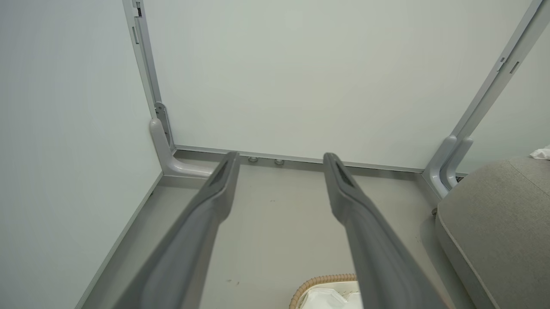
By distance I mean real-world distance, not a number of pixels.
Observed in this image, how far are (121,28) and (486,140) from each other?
1.061m

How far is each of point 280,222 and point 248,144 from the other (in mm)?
266

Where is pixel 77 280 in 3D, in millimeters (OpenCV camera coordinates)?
(-342, 230, 342)

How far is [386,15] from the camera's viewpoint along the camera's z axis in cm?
48.4

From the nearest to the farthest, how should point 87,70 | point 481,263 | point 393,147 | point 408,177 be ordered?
point 87,70
point 481,263
point 393,147
point 408,177

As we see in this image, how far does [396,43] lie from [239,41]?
39.4 cm

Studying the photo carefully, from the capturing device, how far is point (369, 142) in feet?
2.295

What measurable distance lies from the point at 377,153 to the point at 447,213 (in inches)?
10.45

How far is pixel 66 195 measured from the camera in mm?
307

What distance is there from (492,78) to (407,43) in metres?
0.296

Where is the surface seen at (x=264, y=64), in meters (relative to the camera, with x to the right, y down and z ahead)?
(-0.027, -0.221, 0.550)

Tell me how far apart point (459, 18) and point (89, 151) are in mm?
833

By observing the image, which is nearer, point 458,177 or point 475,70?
point 475,70

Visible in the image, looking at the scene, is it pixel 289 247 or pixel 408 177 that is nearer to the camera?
pixel 289 247

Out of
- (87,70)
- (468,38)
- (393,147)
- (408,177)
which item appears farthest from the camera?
(408,177)

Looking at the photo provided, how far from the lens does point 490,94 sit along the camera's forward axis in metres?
0.601

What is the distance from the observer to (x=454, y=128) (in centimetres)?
66.5

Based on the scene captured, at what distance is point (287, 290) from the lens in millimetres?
472

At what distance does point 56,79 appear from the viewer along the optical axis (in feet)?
0.871

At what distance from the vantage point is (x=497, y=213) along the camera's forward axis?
0.406 m

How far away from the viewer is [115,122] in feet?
1.284

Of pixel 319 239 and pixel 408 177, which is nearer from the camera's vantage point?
pixel 319 239

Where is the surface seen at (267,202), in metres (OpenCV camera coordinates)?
(-0.023, 0.170, 0.659)
